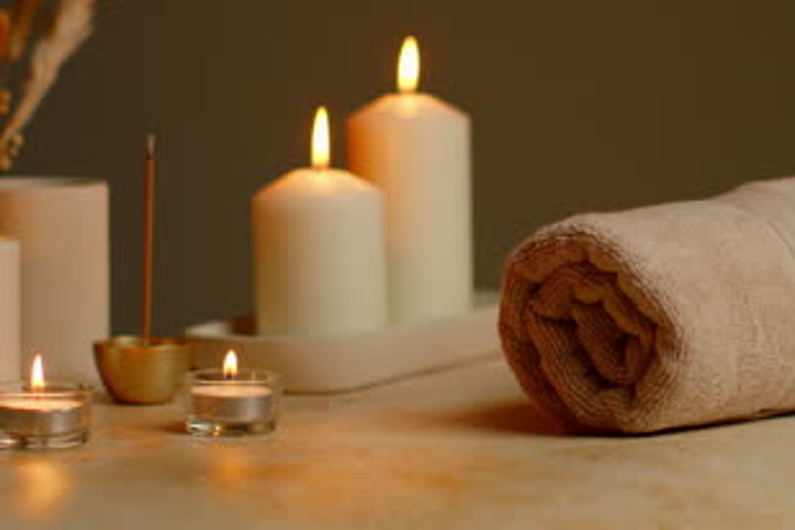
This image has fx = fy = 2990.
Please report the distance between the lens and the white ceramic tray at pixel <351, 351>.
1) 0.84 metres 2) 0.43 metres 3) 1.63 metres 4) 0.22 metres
3) 1.63 metres
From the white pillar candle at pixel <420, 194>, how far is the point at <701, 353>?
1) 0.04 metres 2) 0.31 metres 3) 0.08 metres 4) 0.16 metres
2) 0.31 metres
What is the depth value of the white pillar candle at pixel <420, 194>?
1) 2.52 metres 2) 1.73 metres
2) 1.73 metres
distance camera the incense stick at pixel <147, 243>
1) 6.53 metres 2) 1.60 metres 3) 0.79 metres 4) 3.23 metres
2) 1.60 metres
